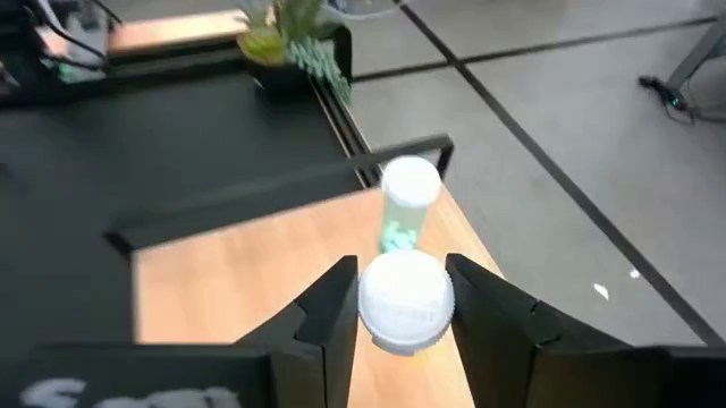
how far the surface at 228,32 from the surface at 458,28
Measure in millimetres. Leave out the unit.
2202
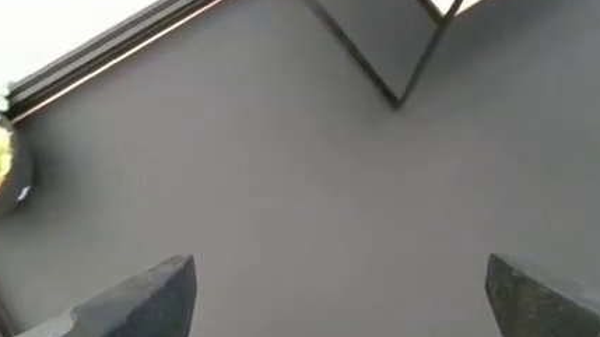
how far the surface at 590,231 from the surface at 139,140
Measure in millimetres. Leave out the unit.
431
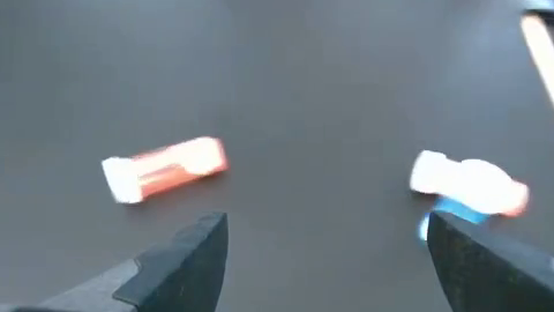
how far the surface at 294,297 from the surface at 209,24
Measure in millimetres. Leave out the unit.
250
